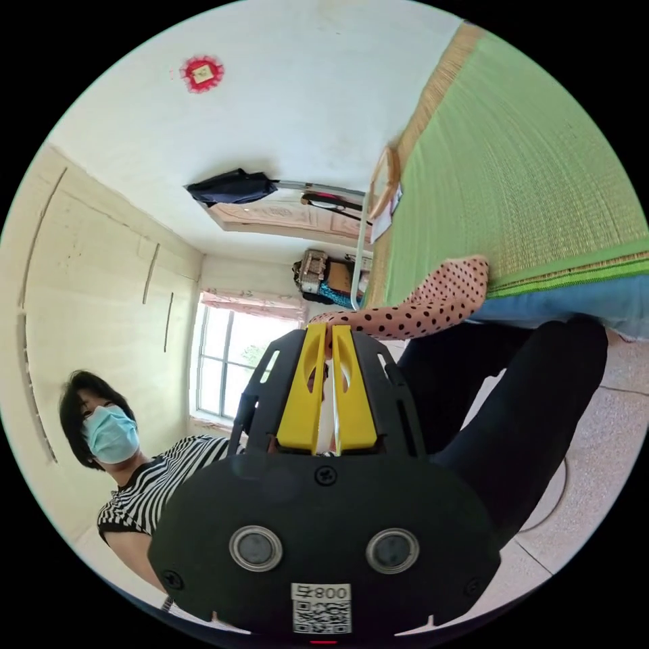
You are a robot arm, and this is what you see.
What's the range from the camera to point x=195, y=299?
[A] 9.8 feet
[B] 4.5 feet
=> [A] 9.8 feet
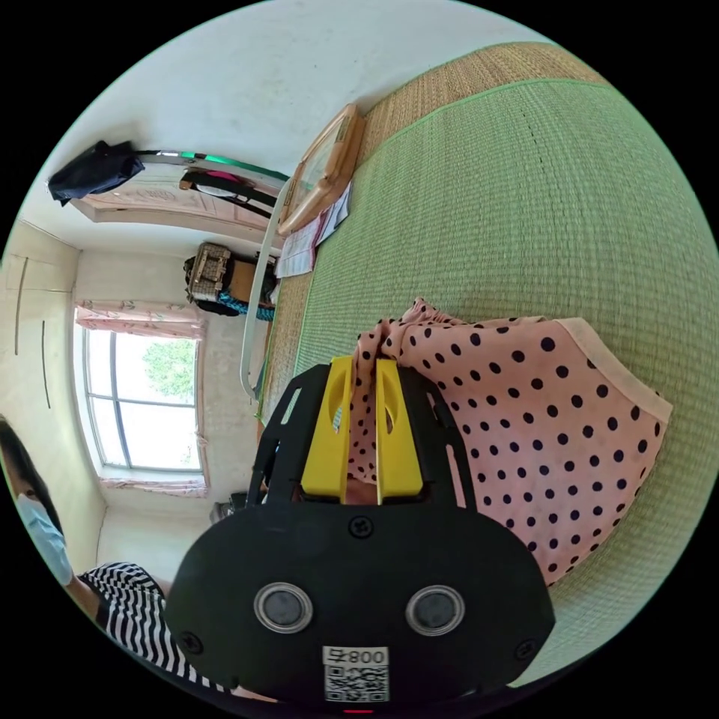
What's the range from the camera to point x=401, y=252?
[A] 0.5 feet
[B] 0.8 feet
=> [B] 0.8 feet
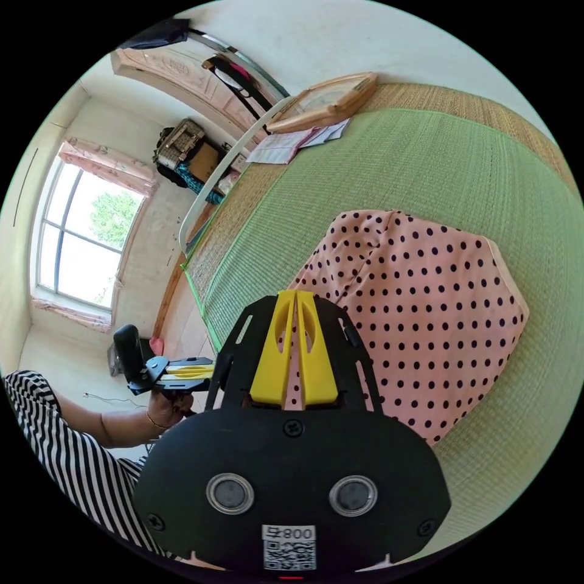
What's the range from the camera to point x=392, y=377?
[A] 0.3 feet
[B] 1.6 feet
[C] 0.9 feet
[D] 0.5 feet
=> [D] 0.5 feet
